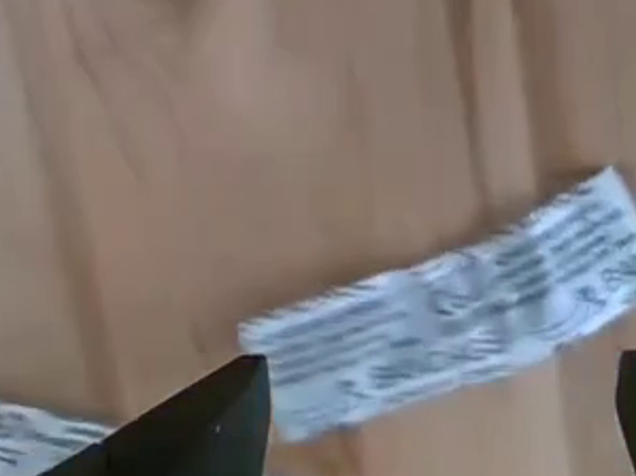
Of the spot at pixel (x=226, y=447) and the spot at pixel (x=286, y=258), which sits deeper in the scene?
the spot at pixel (x=286, y=258)
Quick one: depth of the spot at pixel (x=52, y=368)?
13.7 cm
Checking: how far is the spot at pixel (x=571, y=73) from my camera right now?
13.5 cm
